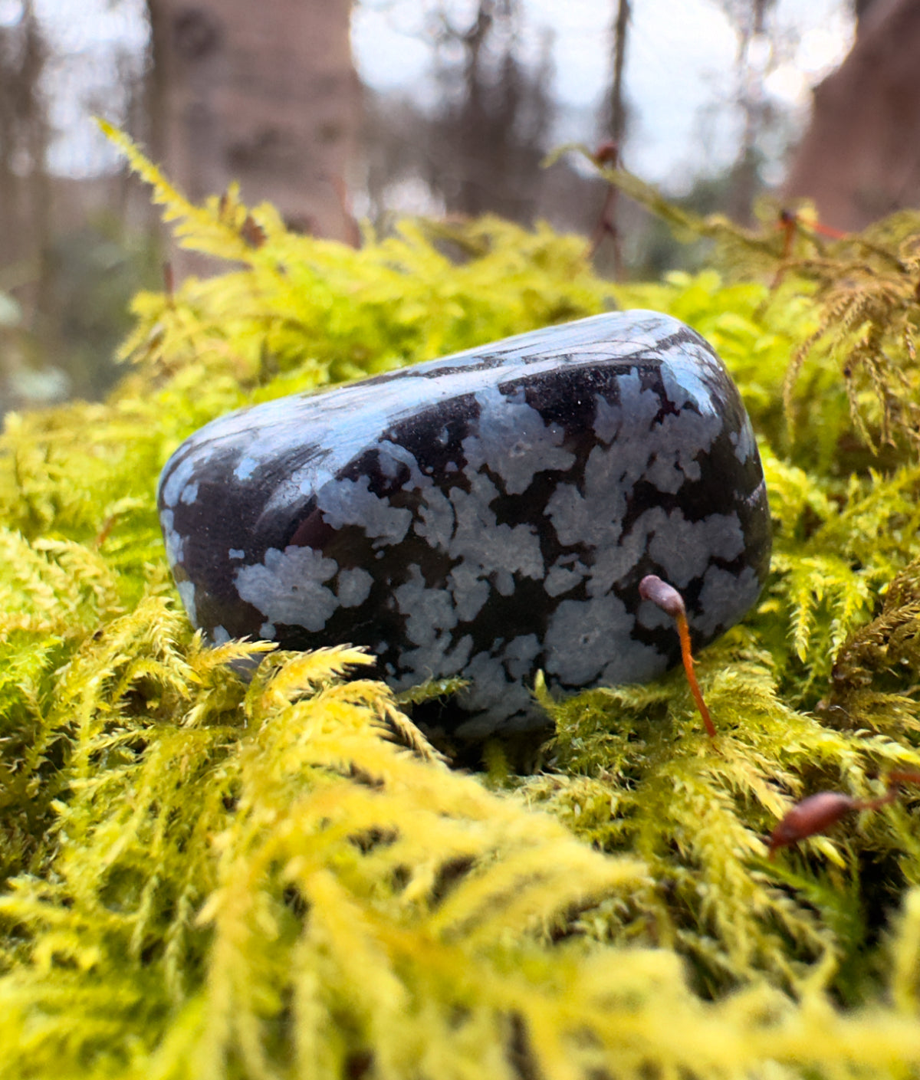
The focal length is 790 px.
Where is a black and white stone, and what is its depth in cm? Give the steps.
Location: (483, 514)
Endpoints: (168, 549), (763, 484)
Size in the image = √((763 − 168)² + (549 − 484)²) = 599 px
Real size ≈ 2.6 cm
Distance from the camera = focal length × real size / size in the image = 790 × 2.6 / 599 = 3.4 cm
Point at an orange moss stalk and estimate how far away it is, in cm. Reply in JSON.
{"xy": [678, 615], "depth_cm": 3.1}
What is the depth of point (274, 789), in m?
0.026
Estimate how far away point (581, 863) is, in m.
0.022
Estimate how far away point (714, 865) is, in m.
0.027
